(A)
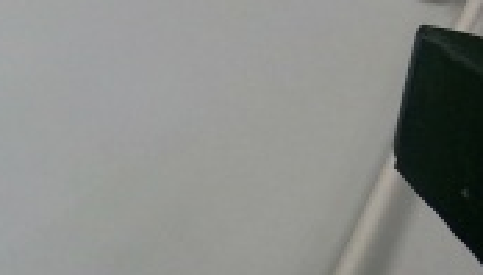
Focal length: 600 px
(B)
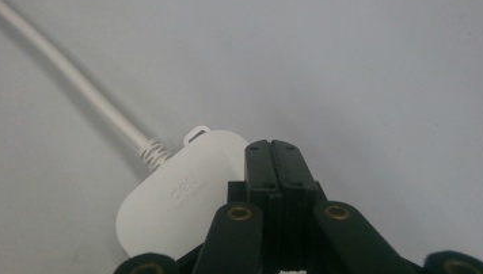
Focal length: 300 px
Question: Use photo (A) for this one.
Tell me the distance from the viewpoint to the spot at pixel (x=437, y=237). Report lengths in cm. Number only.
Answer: 21.9

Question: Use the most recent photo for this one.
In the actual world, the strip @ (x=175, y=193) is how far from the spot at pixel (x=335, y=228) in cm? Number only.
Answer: 7.0

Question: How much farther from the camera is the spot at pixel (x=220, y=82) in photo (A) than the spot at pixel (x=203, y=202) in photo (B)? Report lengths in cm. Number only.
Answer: 16.8

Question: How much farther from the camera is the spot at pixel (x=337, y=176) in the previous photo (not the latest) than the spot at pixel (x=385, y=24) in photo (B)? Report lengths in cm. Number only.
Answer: 4.5

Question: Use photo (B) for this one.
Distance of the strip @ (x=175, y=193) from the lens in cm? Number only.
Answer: 11.8

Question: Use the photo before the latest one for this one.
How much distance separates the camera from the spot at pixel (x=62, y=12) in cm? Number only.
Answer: 34.1

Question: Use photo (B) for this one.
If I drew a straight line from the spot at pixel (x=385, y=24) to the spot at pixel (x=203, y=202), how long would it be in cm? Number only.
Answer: 16.8

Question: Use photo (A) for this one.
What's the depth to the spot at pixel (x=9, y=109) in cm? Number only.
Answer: 28.0

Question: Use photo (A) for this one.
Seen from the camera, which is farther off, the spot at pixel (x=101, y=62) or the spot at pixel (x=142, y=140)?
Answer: spot at pixel (x=101, y=62)

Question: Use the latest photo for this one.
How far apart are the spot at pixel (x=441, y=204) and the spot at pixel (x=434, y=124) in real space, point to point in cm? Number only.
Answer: 4.7

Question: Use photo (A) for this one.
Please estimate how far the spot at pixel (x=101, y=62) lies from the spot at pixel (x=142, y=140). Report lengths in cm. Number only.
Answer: 6.5

